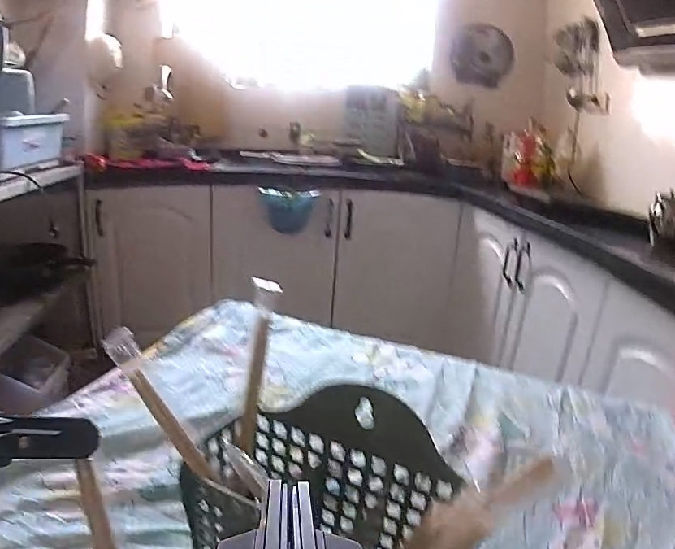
- the spot at pixel x=455, y=119 behind the spot at pixel x=350, y=330 (depth): 0.3 meters.
- the spot at pixel x=561, y=125 distance from the spot at pixel x=584, y=222: 1.0 meters.
- depth to the spot at pixel x=412, y=161: 2.0 meters.
